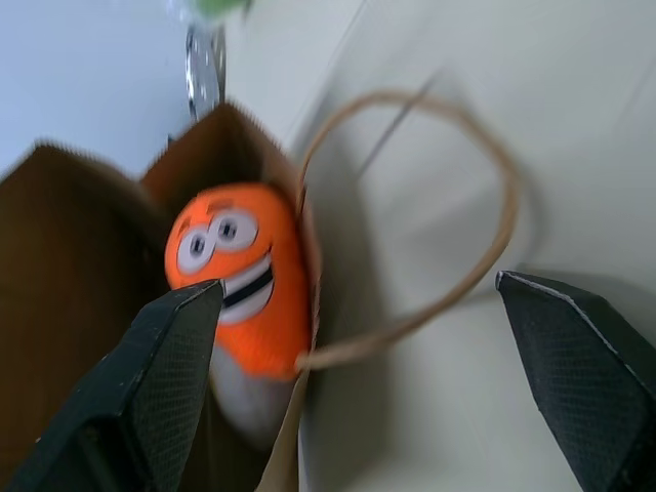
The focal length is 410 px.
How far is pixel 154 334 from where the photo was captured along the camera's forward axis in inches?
2.66

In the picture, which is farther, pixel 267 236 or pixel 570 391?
pixel 267 236

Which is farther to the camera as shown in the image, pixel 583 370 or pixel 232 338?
pixel 232 338

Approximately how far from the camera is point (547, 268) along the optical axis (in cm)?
9.6

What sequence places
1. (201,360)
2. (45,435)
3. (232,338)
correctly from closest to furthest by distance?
(45,435)
(201,360)
(232,338)

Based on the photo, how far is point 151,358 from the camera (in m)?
0.063

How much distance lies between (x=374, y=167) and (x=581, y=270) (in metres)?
0.098

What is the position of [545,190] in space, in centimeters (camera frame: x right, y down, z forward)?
(5.5, -1.4, 9.8)

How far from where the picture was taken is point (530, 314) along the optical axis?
0.086 meters

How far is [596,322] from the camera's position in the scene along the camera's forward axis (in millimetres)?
67

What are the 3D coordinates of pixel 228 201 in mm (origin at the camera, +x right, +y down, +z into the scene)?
(-39, -19, 172)

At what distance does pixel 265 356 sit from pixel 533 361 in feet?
0.311

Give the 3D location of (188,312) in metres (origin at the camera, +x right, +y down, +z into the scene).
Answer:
(-0.026, 0.013, 0.078)

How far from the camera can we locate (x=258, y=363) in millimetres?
152

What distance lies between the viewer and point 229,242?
0.526 feet

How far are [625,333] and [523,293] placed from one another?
2.4cm

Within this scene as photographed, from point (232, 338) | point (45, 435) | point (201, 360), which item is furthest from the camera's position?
point (232, 338)

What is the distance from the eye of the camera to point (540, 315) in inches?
3.23

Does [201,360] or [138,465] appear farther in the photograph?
[201,360]

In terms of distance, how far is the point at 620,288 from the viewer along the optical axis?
0.090 meters
